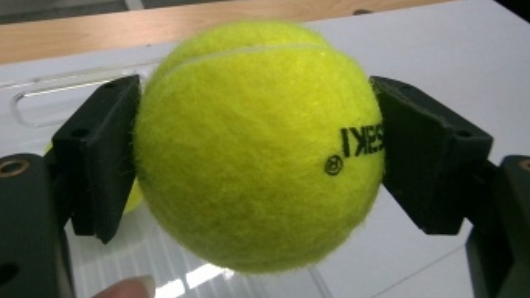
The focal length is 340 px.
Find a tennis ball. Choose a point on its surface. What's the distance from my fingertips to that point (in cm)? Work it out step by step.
Where the fingertips would meet: pixel (246, 114), depth ≈ 10.8 cm
Tennis ball: pixel (260, 154), depth ≈ 7.5 cm
Ahead = object depth - fingertip depth = 7.5 - 10.8 = -3.3 cm
Right of the fingertips ≈ 0.2 cm
Down from the fingertips ≈ 1.0 cm
Total distance = √(ahead² + right² + down²) = √((-3.3)² + 0.2² + 1.0²) = 3.5 cm
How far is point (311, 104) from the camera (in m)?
0.08
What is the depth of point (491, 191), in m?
0.07
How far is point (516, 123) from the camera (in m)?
0.37
